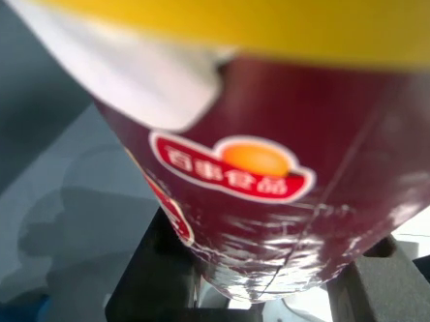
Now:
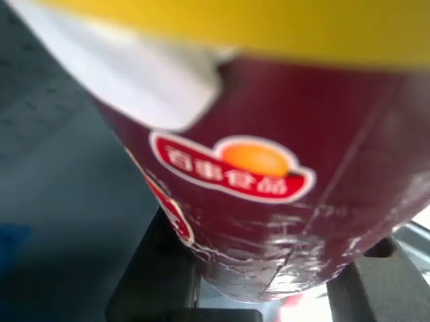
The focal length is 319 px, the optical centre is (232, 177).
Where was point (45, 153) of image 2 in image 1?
out of view
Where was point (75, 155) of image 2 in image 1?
out of view
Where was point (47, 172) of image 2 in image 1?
out of view
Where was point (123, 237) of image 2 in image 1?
out of view
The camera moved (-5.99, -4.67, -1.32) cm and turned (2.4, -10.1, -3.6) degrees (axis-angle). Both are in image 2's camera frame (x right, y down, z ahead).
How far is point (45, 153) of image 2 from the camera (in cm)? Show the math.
Match in image 1: out of view, so can't triangulate
Depth ≈ 29.0 cm
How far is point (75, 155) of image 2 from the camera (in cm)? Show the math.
Match in image 1: out of view, so can't triangulate
Depth ≈ 30.4 cm
